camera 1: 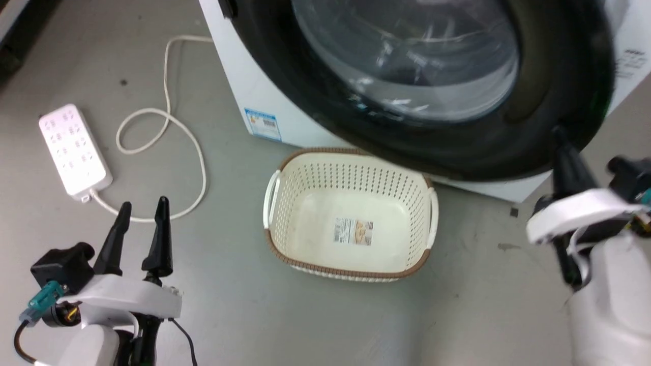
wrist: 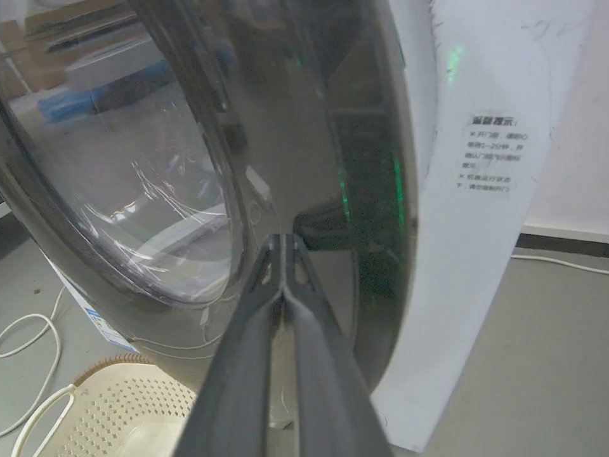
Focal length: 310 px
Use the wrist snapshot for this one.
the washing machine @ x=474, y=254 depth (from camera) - 230 millimeters
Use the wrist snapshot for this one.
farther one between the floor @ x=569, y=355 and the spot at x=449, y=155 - the floor @ x=569, y=355
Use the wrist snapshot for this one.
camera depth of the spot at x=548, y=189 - 708 millimeters
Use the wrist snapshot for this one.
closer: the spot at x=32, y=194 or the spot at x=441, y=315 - the spot at x=441, y=315
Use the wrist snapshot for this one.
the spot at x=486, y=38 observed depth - 158 millimeters
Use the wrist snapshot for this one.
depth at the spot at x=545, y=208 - 734 millimeters
